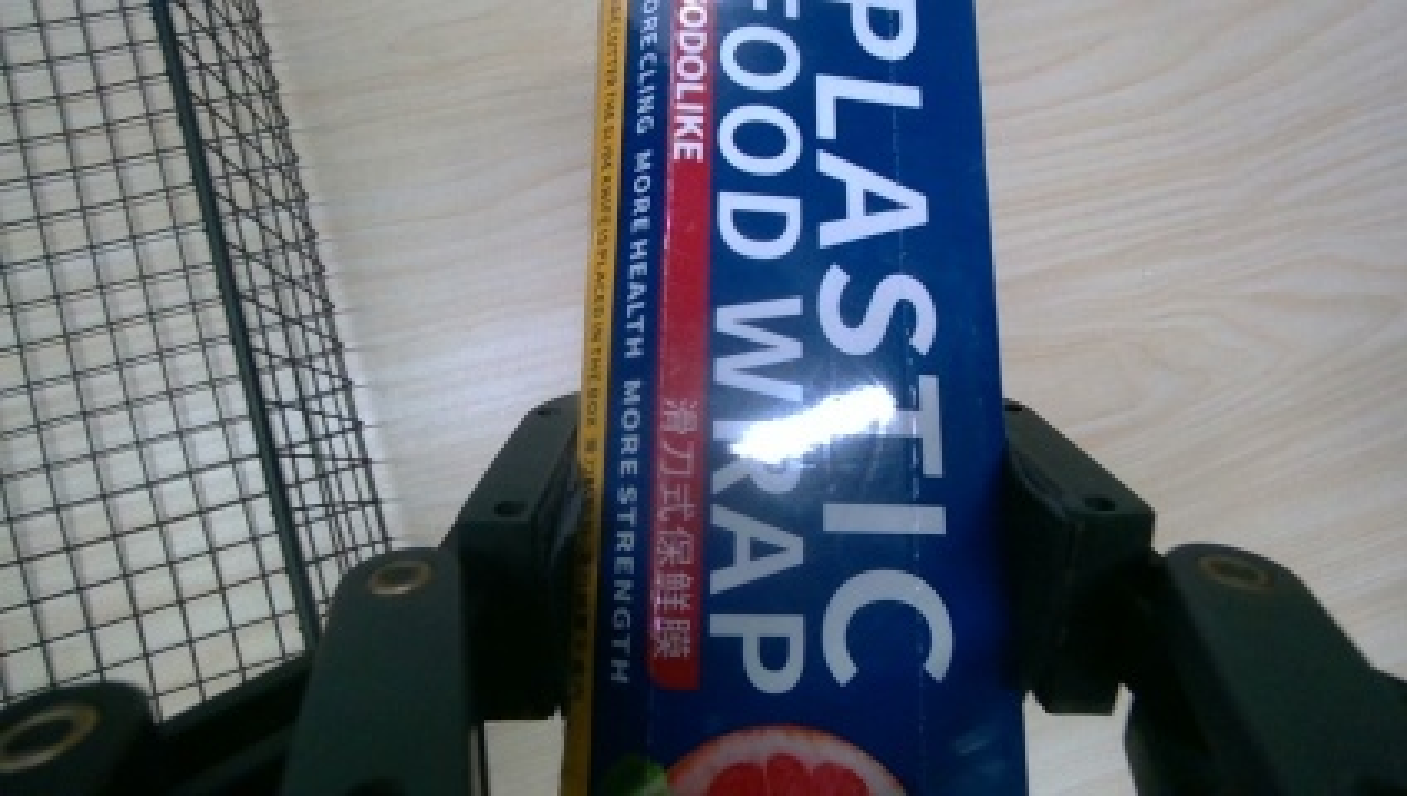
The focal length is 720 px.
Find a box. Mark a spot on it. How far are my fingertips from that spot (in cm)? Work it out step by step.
Where the fingertips would meet: pixel (765, 446), depth ~ 11.4 cm
Box: pixel (794, 628), depth ~ 8.0 cm
Forward = object depth - fingertip depth = 8.0 - 11.4 = -3.4 cm
Right of the fingertips ~ 0.0 cm
Down from the fingertips ~ 1.8 cm
Total distance = sqrt(forward**2 + right**2 + down**2) = sqrt((-3.4)**2 + 0.0**2 + 1.8**2) = 3.8 cm
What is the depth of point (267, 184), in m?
0.237
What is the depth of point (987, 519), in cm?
8.6
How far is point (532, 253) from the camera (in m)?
0.248
